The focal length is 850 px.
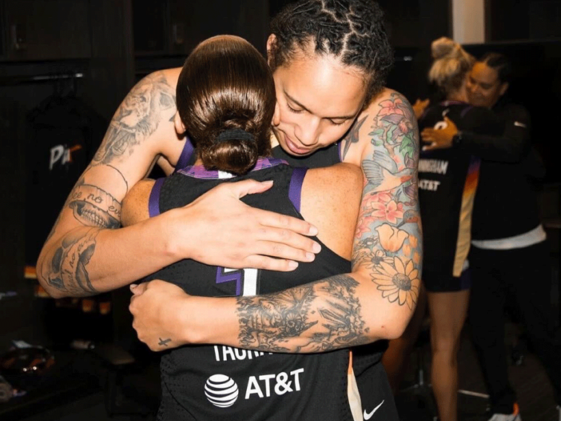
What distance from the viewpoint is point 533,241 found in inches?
142

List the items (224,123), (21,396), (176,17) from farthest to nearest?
(176,17) → (21,396) → (224,123)

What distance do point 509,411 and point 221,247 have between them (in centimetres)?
283

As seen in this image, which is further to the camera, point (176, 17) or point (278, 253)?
point (176, 17)

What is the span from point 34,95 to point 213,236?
3.02 metres

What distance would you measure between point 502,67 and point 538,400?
1.68 metres

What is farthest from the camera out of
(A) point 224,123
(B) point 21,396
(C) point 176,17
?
(C) point 176,17

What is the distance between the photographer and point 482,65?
3.80 metres

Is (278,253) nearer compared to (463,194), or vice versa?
(278,253)

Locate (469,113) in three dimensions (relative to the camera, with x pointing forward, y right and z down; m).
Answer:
(3.56, 0.78, -0.40)

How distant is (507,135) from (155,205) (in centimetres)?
260

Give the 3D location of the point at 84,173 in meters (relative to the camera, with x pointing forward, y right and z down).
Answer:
(1.67, -0.38, -0.07)

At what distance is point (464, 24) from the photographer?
5.73 m

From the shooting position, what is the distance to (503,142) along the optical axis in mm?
3540

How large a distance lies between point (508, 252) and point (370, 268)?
7.78 ft

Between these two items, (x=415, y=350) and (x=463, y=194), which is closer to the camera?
(x=463, y=194)

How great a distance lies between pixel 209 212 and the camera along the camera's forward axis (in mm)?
1299

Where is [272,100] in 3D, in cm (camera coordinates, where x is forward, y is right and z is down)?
(130, -1, -17)

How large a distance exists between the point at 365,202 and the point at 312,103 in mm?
207

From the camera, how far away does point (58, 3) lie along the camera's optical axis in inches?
152

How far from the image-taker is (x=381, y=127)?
1639 mm

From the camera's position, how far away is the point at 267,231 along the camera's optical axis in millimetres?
1286

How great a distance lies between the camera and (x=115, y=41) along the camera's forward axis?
12.5ft
